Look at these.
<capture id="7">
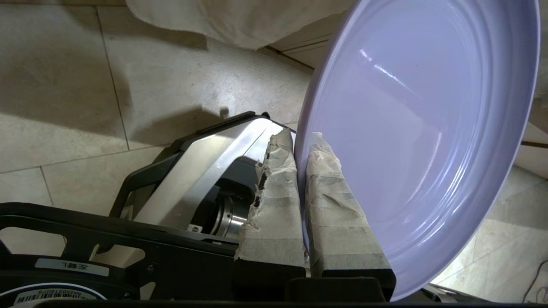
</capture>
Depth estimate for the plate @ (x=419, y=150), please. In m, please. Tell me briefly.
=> It's about 0.190 m away.
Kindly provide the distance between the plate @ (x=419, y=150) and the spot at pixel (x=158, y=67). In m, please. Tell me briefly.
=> Roughly 0.658 m in a straight line.
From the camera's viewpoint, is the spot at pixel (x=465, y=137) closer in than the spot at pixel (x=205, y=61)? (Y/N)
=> Y
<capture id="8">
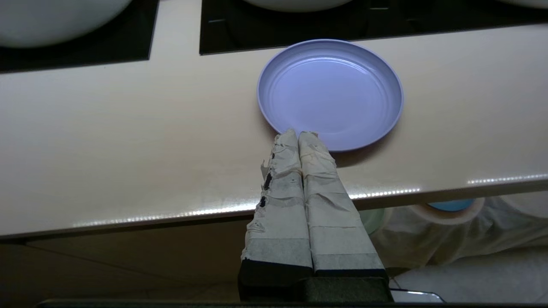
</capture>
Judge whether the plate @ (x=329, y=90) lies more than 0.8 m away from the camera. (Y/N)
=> N
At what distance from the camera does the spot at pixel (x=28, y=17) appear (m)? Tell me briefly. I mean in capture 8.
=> Roughly 0.416 m.
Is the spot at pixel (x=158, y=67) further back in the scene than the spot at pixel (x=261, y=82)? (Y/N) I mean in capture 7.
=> N
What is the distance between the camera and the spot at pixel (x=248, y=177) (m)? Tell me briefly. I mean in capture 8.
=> The spot at pixel (x=248, y=177) sits about 0.350 m away.
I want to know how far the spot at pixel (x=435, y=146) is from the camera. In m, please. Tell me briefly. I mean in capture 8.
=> Close to 0.361 m.
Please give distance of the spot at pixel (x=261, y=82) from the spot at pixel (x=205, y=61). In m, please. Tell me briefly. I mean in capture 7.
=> My estimate is 0.163 m.
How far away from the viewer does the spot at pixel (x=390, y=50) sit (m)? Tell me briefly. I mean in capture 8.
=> Roughly 0.449 m.
